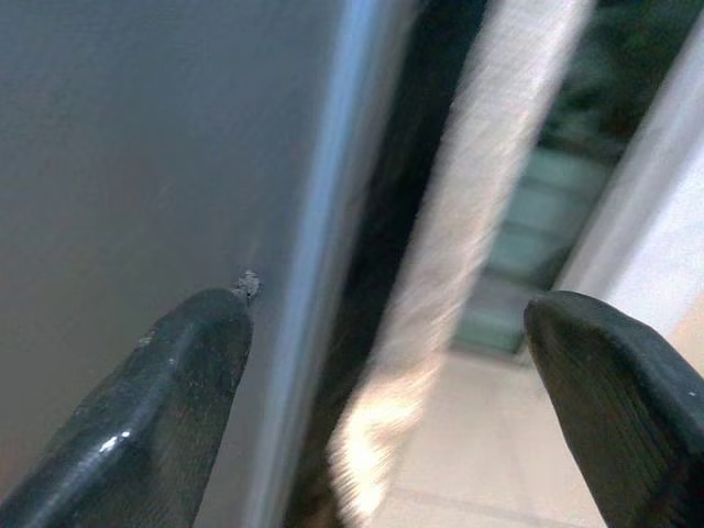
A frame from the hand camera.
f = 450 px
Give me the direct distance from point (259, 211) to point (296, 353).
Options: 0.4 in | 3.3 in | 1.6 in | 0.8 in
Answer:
1.6 in
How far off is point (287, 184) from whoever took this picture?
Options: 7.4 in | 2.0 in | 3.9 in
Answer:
3.9 in
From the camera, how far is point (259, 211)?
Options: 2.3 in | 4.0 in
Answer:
4.0 in
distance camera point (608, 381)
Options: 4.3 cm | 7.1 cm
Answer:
7.1 cm
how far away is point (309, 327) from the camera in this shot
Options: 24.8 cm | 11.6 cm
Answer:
11.6 cm
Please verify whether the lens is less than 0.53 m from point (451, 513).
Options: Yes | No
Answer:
No
